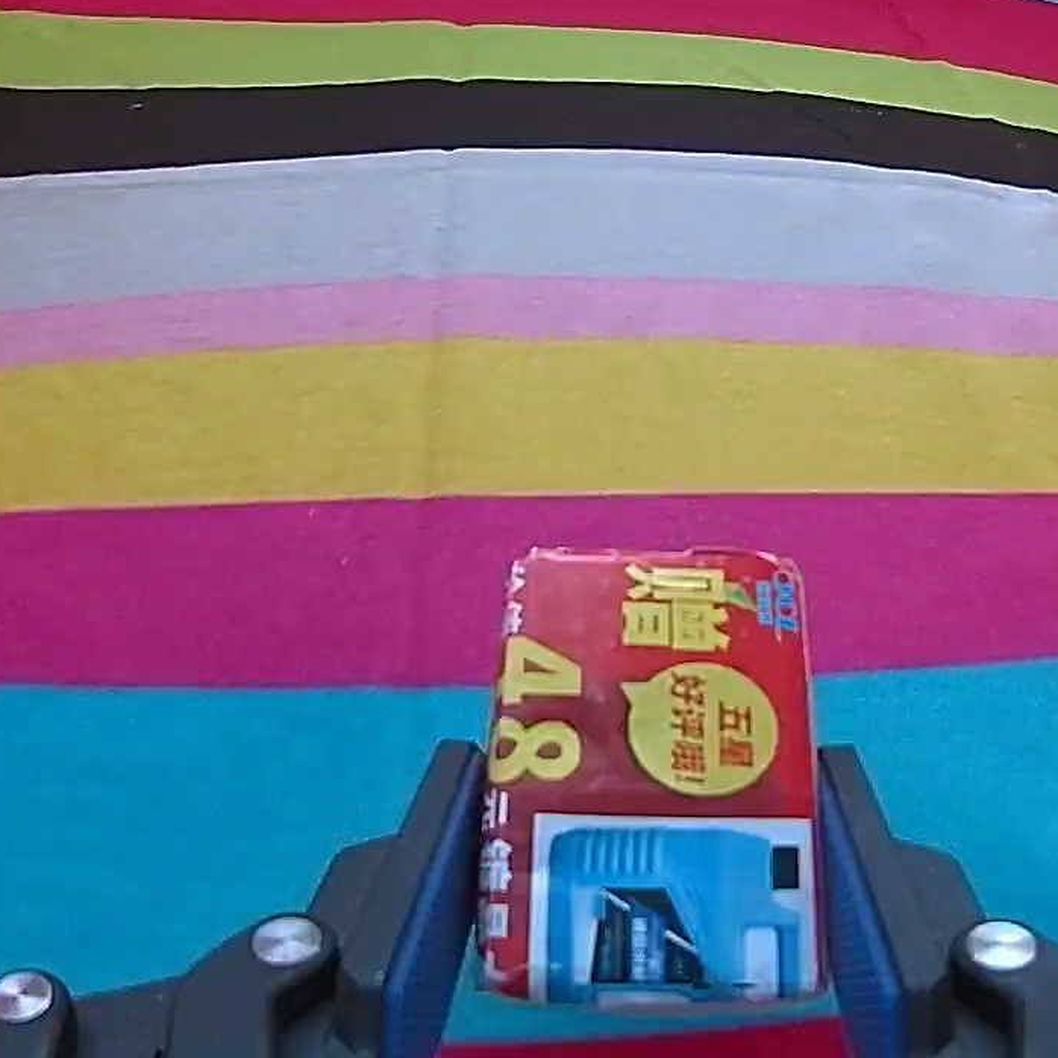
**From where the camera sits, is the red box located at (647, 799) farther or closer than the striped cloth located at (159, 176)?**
Closer

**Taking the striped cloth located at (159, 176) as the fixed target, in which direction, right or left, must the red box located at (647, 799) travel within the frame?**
Left

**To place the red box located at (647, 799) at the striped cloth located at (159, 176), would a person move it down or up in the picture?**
Up

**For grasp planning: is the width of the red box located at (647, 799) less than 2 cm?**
No

